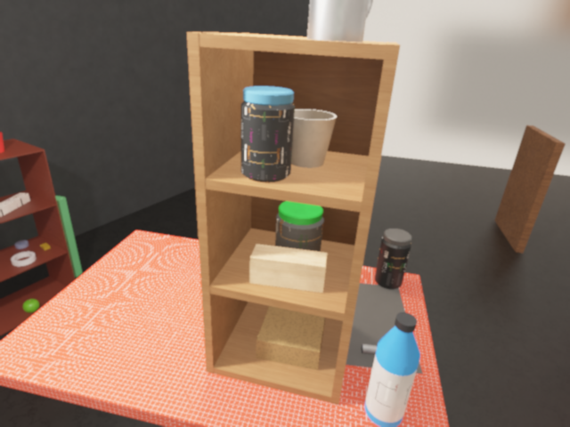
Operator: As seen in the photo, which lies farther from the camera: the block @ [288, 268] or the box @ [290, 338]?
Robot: The box
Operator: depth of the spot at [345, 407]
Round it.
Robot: 64 centimetres
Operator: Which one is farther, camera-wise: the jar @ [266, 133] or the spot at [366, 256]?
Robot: The spot at [366, 256]
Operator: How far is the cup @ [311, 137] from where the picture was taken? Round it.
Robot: 56 centimetres
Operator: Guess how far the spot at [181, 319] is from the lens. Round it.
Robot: 81 centimetres
